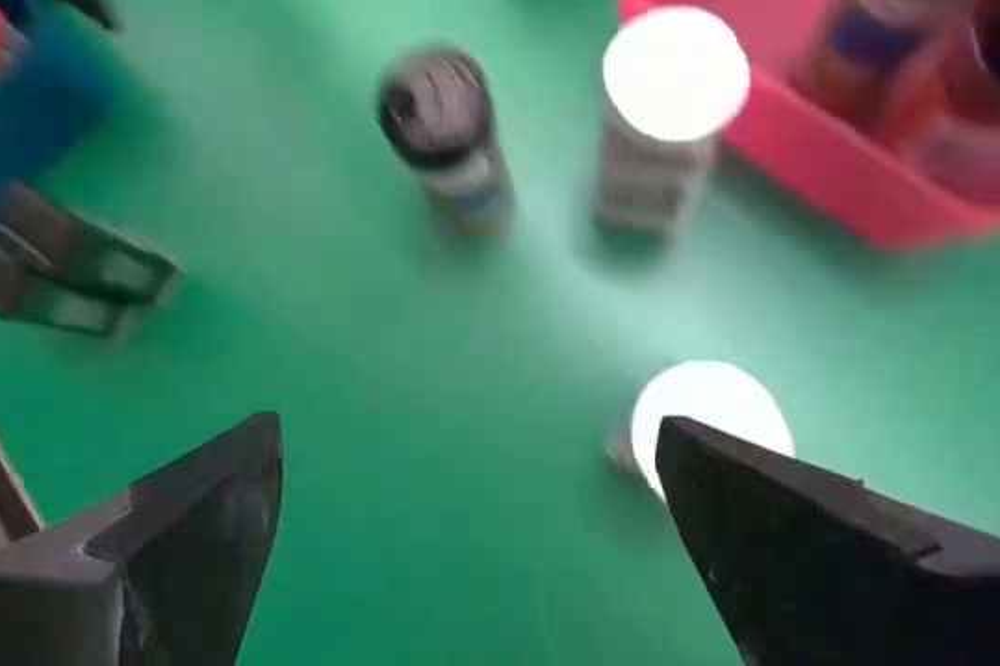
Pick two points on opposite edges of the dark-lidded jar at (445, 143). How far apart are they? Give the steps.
True size ≈ 3.9 cm
Endpoints: (399, 154), (493, 133)
Size in the image = √((493 − 399)² + (154 − 133)²) = 96 px
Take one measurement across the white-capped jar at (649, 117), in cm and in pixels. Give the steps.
True size ≈ 4.1 cm
Endpoints: (605, 116), (730, 121)
Size in the image = √((730 − 605)² + (121 − 116)²) = 125 px
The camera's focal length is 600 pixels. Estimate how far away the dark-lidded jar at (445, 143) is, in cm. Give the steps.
Distance = focal length × true size ÷ size in the image = 600 × 3.9 ÷ 96 = 24.4 cm
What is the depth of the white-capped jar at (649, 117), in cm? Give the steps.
Distance = focal length × true size ÷ size in the image = 600 × 4.1 ÷ 125 = 19.7 cm
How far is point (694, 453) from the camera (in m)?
0.094
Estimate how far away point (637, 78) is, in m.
0.210
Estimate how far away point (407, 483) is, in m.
0.317
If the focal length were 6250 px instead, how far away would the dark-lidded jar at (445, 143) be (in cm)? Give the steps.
Distance = focal length × true size ÷ size in the image = 6250 × 3.9 ÷ 96 = 253.9 cm
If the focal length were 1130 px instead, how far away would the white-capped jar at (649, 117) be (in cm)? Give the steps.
Distance = focal length × true size ÷ size in the image = 1130 × 4.1 ÷ 125 = 37.1 cm
